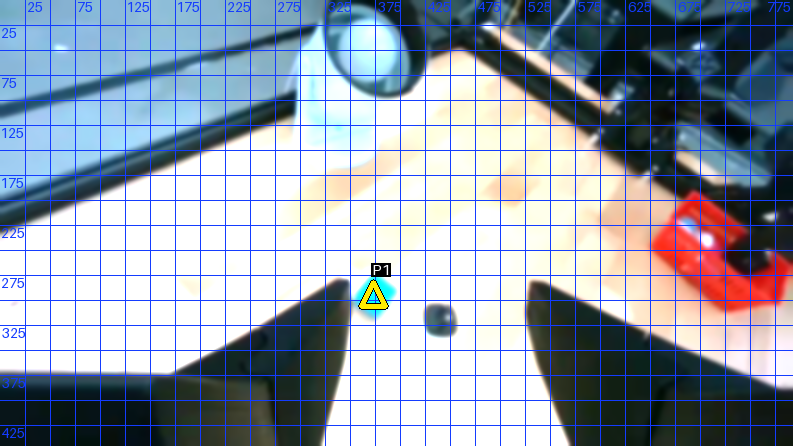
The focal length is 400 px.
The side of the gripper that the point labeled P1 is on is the left.
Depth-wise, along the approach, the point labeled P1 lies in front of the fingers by 22.2 cm.
